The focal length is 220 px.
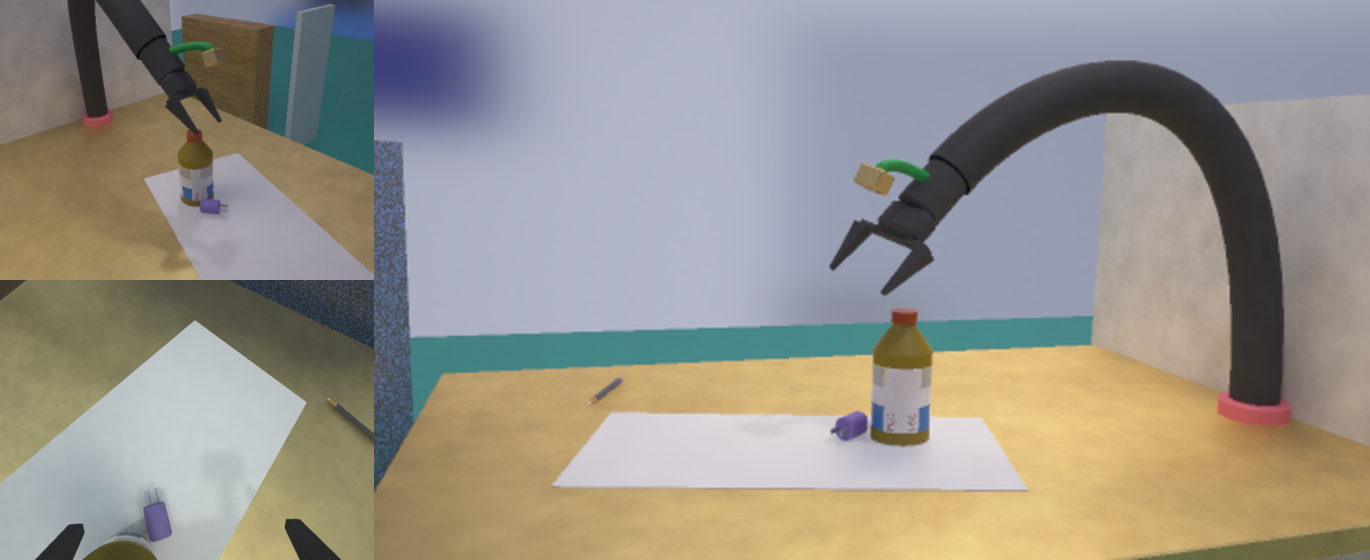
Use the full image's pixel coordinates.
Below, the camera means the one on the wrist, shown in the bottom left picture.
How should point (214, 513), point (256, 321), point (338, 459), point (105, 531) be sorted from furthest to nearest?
point (256, 321), point (338, 459), point (214, 513), point (105, 531)

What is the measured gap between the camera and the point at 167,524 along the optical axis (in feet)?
0.77

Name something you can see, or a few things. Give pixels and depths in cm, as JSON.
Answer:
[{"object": "charger", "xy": [157, 520], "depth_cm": 23.1}, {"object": "pencil", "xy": [352, 419], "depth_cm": 37.0}]

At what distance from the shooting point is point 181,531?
0.26m

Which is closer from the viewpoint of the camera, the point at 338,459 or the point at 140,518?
the point at 140,518

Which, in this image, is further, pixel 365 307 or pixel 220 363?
pixel 365 307

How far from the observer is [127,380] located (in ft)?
1.05

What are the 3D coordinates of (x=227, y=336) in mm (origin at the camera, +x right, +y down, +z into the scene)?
(73, -149, 397)

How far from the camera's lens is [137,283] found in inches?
15.91

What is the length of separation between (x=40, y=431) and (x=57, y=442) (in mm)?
26

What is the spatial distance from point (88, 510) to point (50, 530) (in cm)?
4.0

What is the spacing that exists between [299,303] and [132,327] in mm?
377

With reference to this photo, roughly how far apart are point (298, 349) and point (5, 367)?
47.7 centimetres

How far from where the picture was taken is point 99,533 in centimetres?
23.8

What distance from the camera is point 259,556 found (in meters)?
0.26

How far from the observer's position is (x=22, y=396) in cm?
28.2

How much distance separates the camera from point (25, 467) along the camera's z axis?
0.817 ft

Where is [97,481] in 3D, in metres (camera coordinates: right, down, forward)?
(-0.105, 0.073, 0.259)
